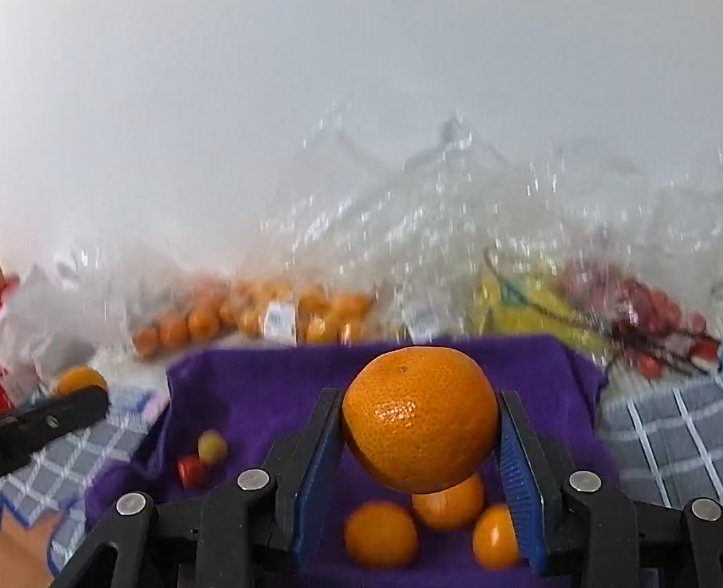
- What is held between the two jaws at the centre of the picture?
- An orange citrus fruit
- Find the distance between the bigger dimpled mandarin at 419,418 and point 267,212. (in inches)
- That's roughly 14.6 inches.
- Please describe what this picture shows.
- A gripper holds an orange citrus fruit above a purple cloth on which other small fruits rest, with clear plastic bags of produce lying behind it against a pale wall.
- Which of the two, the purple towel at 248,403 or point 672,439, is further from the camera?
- The purple towel at 248,403 is the farther one.
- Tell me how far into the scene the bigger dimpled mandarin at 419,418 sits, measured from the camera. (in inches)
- Roughly 3.9 inches from the viewpoint.
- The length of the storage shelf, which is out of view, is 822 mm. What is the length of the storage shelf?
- The storage shelf is 822 mm long.
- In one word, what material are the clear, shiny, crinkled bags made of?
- Plastic
